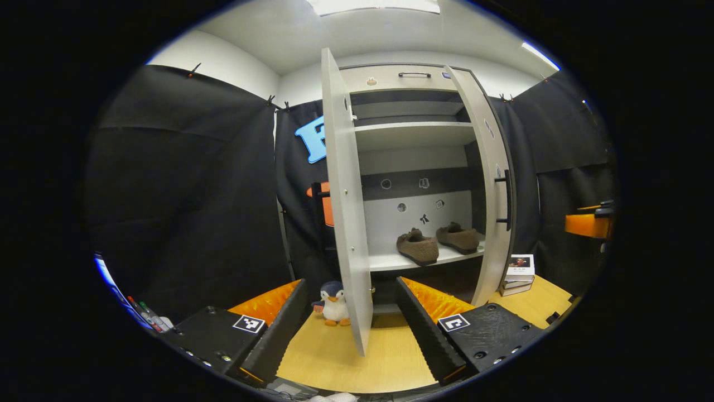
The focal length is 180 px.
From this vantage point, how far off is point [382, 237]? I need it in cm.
Approx. 74.7 centimetres
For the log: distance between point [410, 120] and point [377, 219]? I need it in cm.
Approx. 50.7 centimetres
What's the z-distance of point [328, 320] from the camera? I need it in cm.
Approx. 54.1 centimetres
